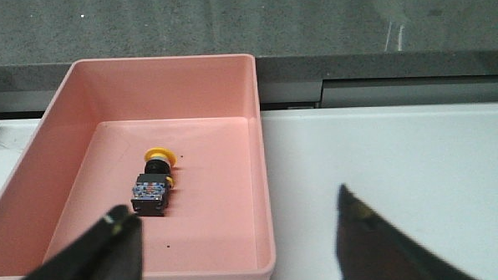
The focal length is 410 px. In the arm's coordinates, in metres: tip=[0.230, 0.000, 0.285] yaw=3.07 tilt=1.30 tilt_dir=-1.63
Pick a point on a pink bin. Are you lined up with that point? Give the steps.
Pink bin: at (261, 180)
Going straight down, the gripper lands: below the picture
Error right in the picture: about 0.017 m
Error up in the picture: about 0.193 m
Picture right, in the arm's axes = (cos(yaw), sin(yaw)) = (cos(3.07), sin(3.07)) = (-0.997, 0.072)
Picture up, in the arm's axes = (-sin(yaw), cos(yaw)) = (-0.072, -0.997)
Move = error right * picture right + error up * picture up = 0.017 * (-0.997, 0.072) + 0.193 * (-0.072, -0.997) = (-0.031, -0.191) m
New position = tip + move = (0.230, 0.000) + (-0.031, -0.191) = (0.199, -0.191) m
Distance to move = sqrt((-0.031)^2 + (-0.191)^2) = 0.193 m
Lined up (within 0.02 m)? 0.193 >= 0.02, so no
